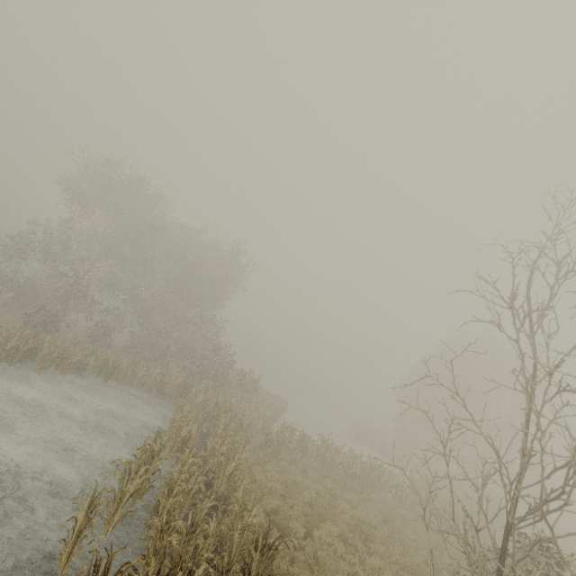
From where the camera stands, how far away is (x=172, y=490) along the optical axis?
22.9ft

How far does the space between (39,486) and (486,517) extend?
35.4 feet

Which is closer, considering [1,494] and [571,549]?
[1,494]

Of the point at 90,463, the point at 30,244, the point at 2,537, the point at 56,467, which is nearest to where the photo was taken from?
the point at 2,537

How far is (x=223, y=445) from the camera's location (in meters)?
11.4

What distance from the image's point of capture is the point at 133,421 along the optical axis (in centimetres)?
1376

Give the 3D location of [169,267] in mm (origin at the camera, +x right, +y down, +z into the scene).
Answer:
(-12315, -2107, 29969)

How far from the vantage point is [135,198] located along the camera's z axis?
94.2 feet

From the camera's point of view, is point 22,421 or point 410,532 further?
point 410,532

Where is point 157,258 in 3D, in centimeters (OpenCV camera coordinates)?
(-1285, -287, 2827)

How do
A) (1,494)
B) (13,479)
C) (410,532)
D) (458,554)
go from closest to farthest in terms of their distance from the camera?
(1,494) → (13,479) → (458,554) → (410,532)

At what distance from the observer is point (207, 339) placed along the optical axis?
30.3 meters

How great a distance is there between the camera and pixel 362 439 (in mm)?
34594

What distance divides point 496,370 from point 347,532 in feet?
105

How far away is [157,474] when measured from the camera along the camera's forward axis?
9.95m

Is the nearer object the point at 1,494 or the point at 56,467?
the point at 1,494

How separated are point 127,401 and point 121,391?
1867 millimetres

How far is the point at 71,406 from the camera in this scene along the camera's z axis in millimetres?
12711

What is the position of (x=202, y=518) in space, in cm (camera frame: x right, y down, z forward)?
(-227, 611, 762)

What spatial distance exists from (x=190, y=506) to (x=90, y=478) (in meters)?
3.07

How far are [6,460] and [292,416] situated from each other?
100 ft

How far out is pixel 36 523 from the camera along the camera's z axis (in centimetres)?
623
